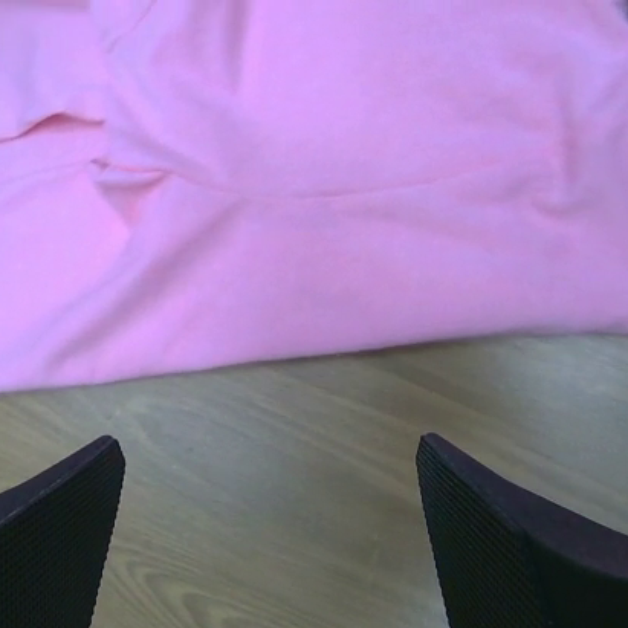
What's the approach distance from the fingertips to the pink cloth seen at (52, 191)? 6.4 inches
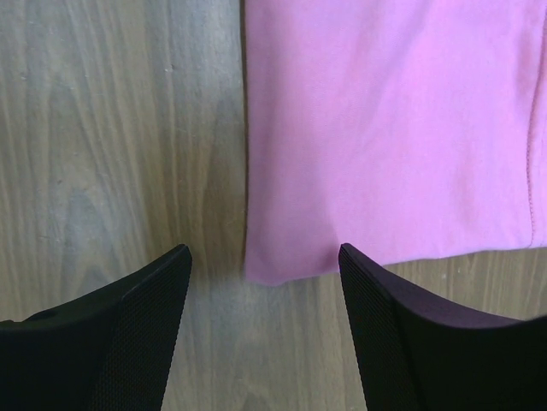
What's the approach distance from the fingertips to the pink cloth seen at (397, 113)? 2.3 inches
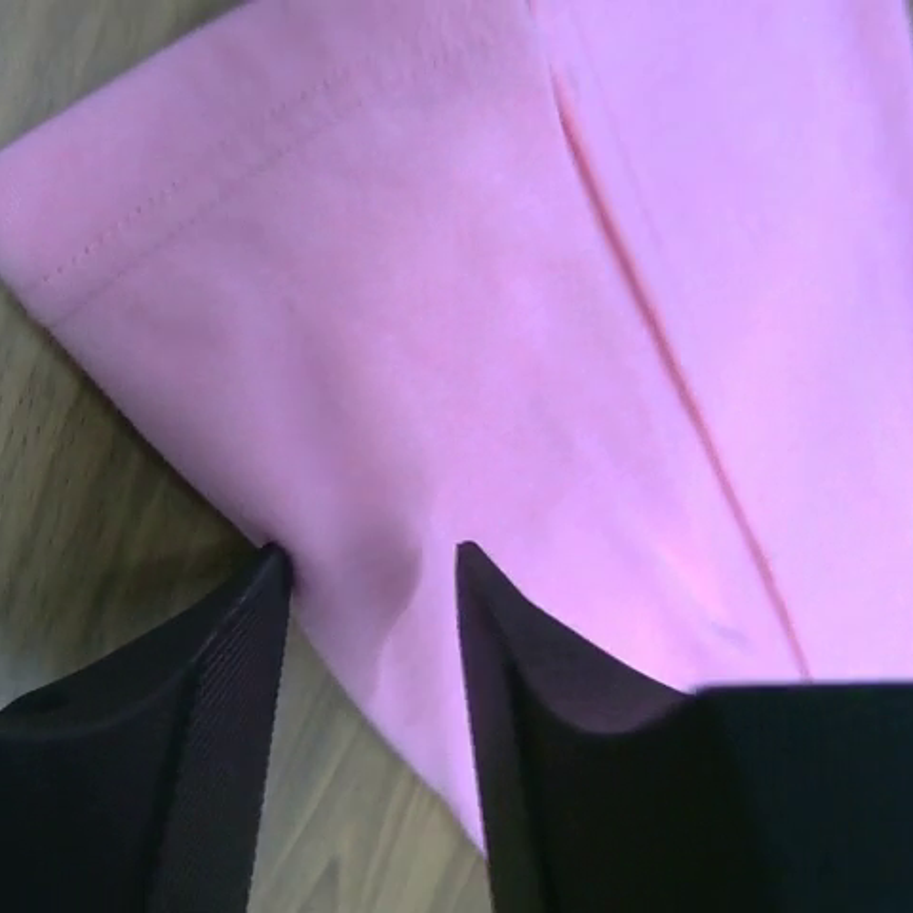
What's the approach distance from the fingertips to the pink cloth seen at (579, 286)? 2.2 inches
